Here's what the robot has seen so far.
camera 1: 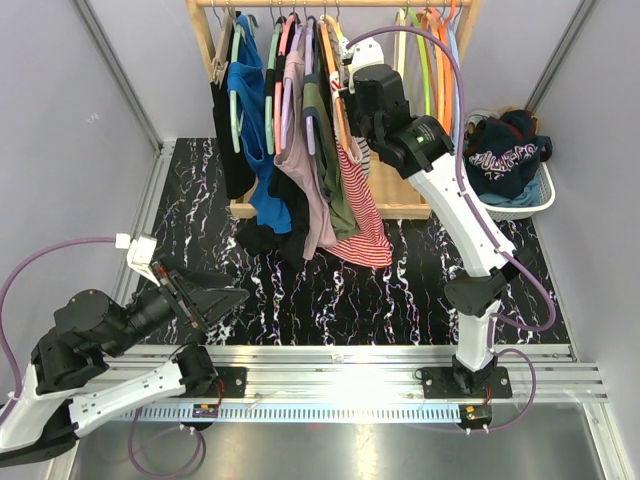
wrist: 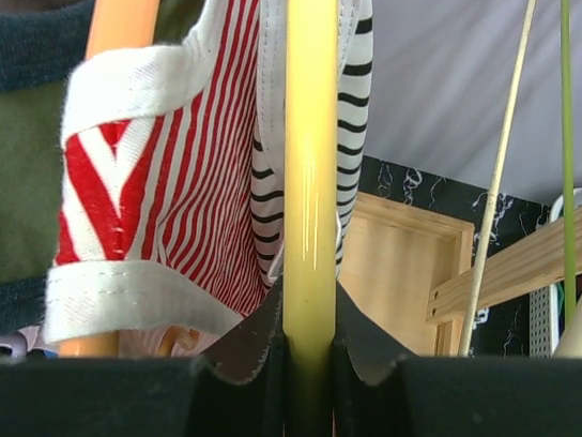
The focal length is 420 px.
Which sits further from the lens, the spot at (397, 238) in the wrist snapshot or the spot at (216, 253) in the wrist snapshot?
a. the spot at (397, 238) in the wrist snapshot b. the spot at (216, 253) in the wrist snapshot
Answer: a. the spot at (397, 238) in the wrist snapshot
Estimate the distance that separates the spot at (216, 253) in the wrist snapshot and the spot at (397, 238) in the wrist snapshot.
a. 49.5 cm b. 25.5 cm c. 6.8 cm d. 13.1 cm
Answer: a. 49.5 cm
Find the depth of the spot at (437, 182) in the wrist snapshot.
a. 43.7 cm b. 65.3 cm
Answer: b. 65.3 cm
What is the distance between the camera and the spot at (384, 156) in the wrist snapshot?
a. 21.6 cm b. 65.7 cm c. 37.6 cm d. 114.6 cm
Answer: b. 65.7 cm
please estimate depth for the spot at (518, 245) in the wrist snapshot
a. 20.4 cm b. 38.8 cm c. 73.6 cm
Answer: b. 38.8 cm
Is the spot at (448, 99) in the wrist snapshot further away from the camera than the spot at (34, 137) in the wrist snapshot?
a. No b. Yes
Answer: b. Yes
